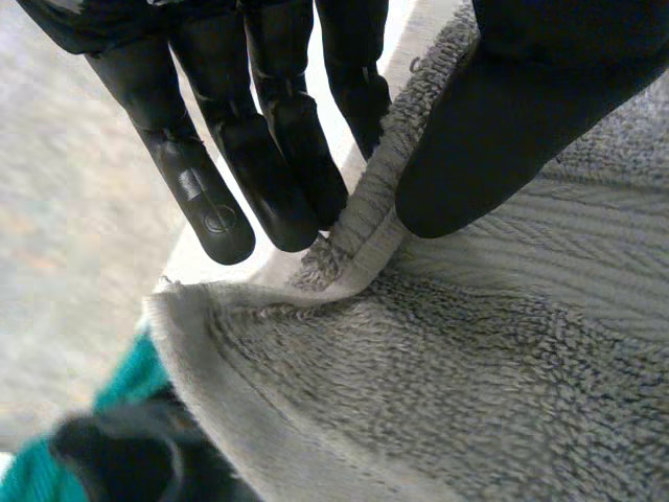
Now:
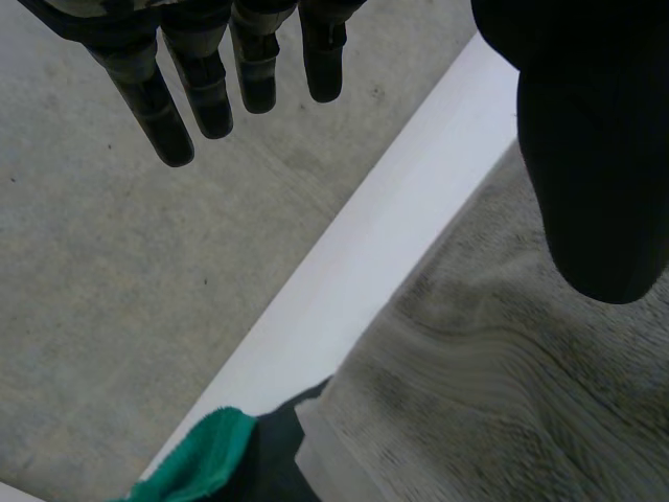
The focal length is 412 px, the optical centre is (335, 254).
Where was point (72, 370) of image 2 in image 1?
out of view
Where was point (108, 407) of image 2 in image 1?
[44, 354]
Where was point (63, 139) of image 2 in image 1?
out of view
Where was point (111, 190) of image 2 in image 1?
out of view
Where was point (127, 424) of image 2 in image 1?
[70, 365]
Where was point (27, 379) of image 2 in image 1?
out of view
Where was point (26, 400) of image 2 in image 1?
out of view
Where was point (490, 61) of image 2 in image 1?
out of view
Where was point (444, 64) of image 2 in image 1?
out of view
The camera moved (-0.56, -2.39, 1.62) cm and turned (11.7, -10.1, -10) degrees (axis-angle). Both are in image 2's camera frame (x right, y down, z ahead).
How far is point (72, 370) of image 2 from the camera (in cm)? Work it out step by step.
Same point in image 1: out of view, so can't triangulate
Depth by eye ~ 56.1 cm
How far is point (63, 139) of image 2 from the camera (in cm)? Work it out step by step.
Same point in image 1: out of view, so can't triangulate
Depth by eye ~ 54.1 cm
